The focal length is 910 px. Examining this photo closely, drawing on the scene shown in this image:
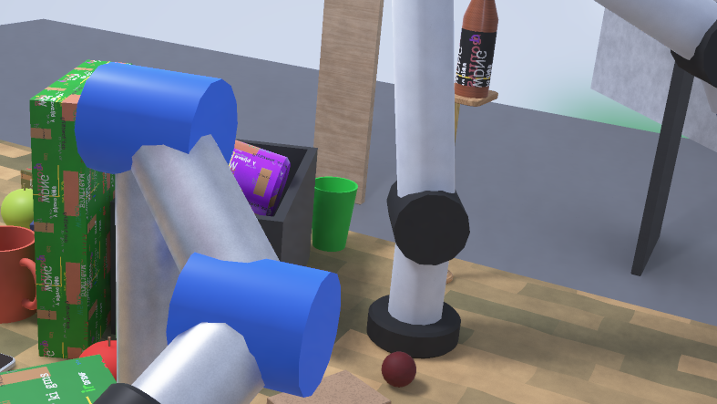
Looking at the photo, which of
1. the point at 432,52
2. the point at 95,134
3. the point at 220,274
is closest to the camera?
the point at 220,274

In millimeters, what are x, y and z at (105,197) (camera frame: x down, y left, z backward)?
(-5, 292, -1046)

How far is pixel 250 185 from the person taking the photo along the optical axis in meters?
1.11

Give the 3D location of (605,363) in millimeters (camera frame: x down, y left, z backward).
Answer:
(200, -306, -1137)

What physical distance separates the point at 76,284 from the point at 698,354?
0.78 metres

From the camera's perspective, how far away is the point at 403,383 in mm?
1024

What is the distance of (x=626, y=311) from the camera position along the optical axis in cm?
128.4

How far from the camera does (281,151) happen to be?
1300 mm

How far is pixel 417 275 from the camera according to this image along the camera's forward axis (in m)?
1.09

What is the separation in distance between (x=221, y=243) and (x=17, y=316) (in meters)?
0.74

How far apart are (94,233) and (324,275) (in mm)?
628

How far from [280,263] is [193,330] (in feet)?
0.18

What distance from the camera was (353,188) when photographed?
4.565ft

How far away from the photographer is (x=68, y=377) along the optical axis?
0.85 meters

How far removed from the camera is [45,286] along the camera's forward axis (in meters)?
1.00

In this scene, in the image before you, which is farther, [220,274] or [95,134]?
[95,134]
